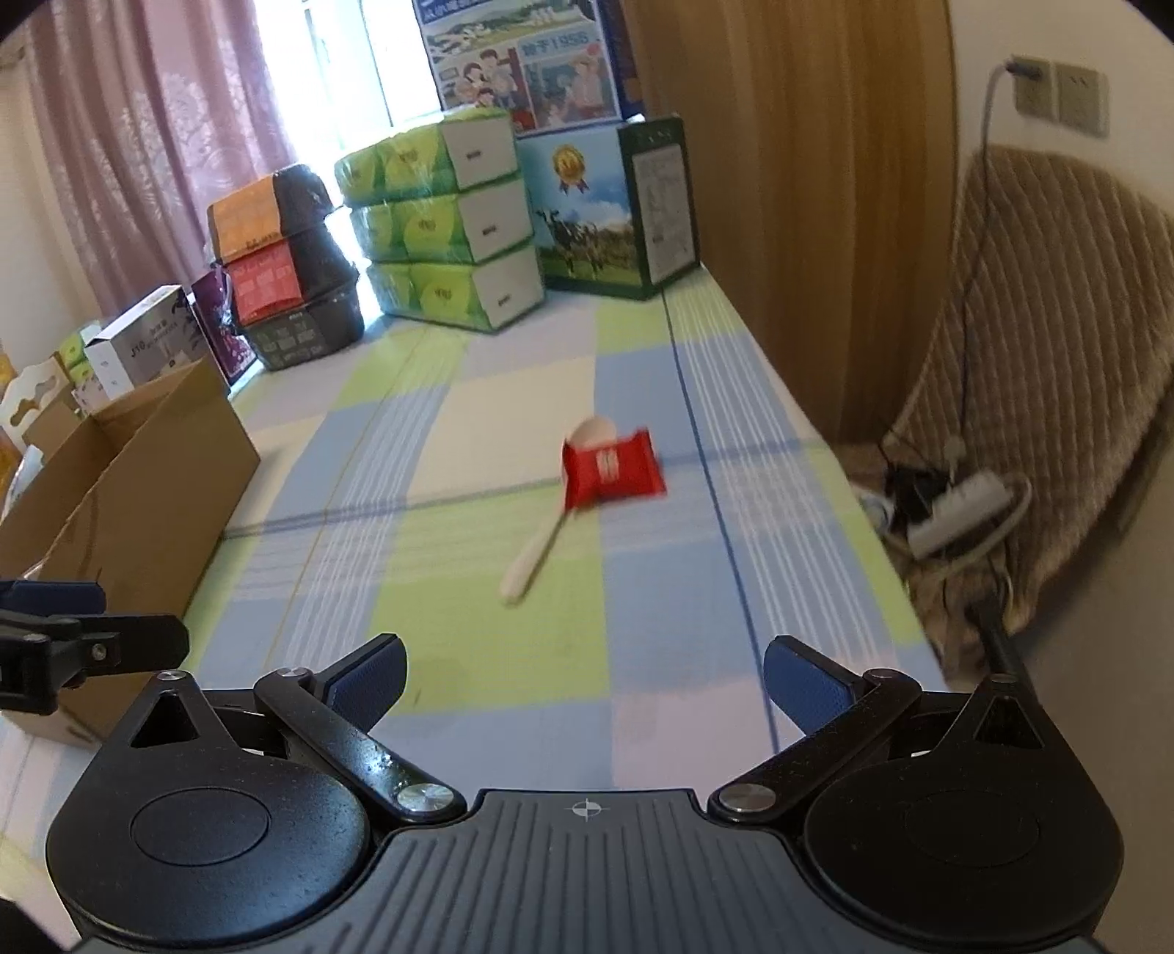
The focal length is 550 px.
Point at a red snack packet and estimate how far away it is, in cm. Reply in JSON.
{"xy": [609, 472], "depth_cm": 35.4}
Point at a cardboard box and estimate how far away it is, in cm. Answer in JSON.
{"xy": [609, 190], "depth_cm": 50.5}
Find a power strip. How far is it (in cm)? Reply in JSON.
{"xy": [980, 494], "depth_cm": 56.0}
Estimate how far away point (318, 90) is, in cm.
109.9
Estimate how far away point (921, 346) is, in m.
0.789
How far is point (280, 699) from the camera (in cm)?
7.5
